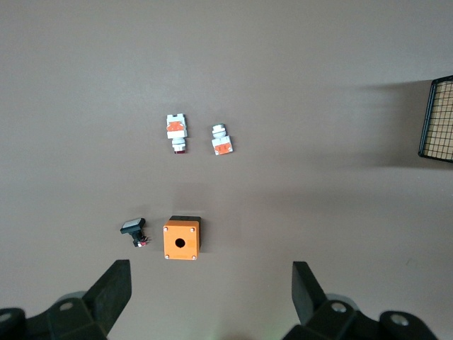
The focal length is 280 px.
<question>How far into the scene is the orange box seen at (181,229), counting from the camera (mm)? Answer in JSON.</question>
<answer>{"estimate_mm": 583}</answer>
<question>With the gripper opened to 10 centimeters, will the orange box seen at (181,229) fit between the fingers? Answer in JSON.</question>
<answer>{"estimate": true}</answer>
